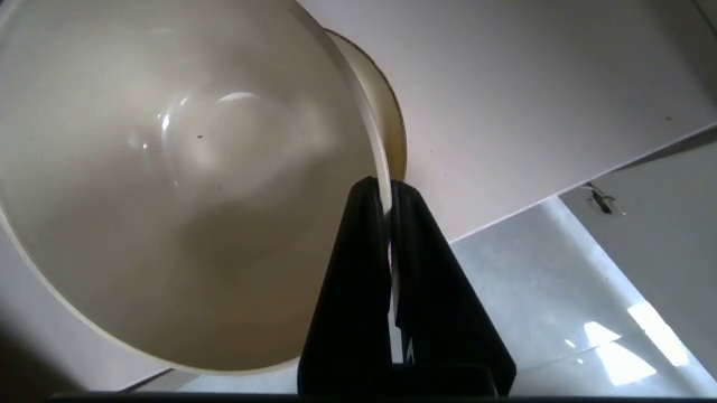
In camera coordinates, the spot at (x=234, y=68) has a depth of 16.2cm.
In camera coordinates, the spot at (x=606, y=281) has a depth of 47.6cm.
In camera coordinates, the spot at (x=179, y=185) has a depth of 17.8cm.
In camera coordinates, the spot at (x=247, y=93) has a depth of 16.9cm.
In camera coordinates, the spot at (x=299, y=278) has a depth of 16.0cm.
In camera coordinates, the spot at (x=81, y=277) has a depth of 14.8cm.
